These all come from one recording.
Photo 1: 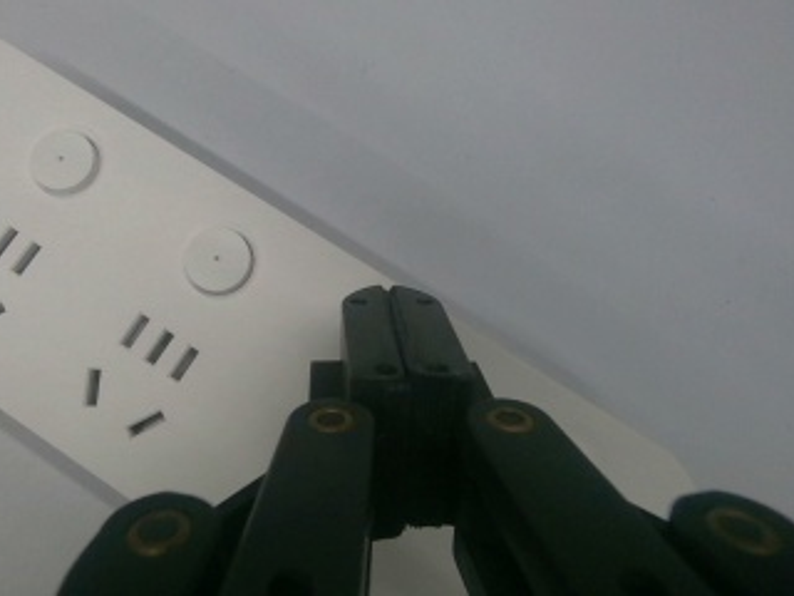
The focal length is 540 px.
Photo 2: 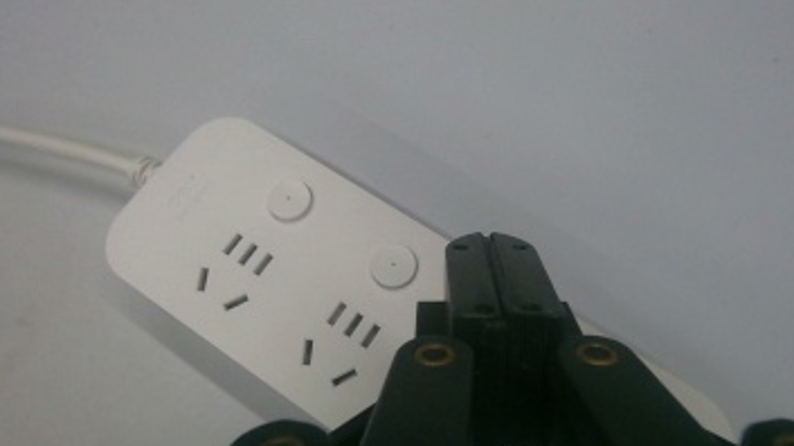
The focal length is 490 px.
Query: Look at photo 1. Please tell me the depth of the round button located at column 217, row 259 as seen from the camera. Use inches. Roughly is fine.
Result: It's about 5 in away.
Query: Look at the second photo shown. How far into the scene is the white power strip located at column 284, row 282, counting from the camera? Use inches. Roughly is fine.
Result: Approximately 6 in.
